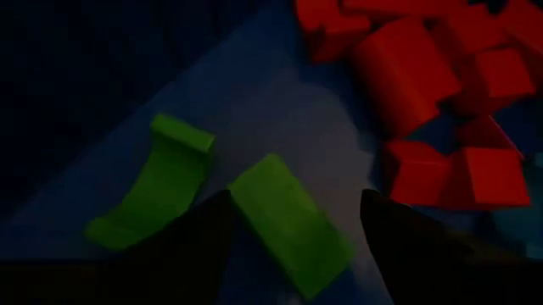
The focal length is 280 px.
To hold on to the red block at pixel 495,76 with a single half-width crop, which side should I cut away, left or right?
Left
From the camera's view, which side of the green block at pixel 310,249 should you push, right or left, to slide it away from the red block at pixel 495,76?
Right
